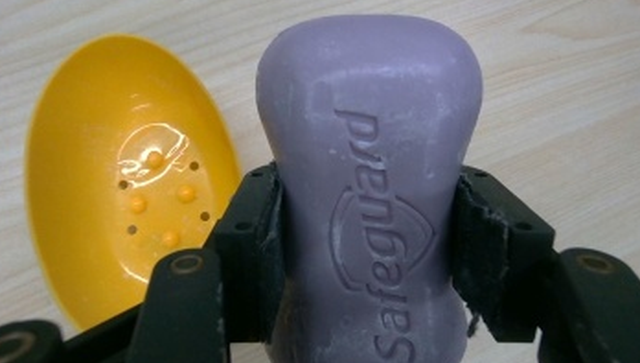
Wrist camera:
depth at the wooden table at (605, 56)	25 cm
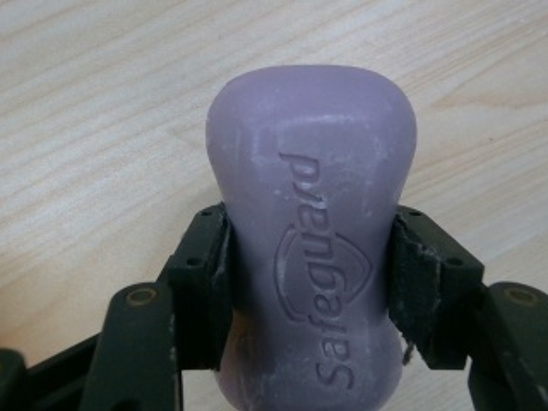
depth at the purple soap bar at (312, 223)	8 cm
